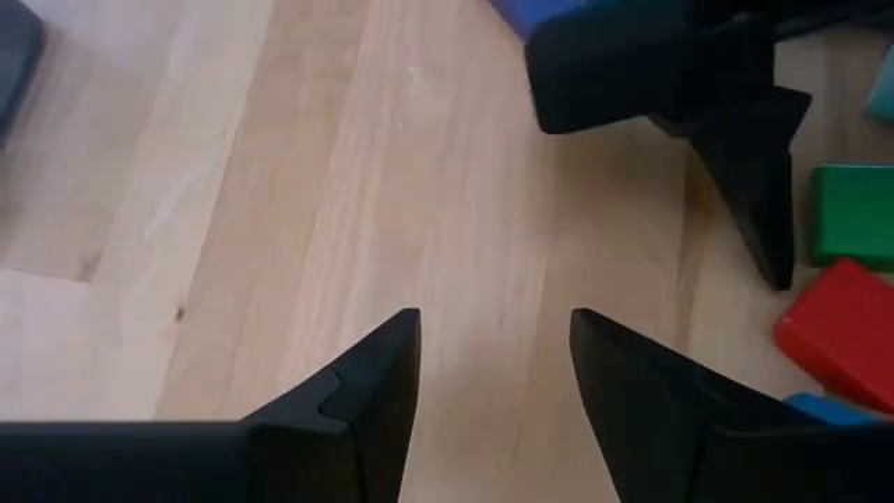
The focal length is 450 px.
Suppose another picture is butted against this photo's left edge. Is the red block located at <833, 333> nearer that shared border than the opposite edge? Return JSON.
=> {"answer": "no"}
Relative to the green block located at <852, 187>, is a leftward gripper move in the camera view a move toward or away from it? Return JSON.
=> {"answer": "away from"}
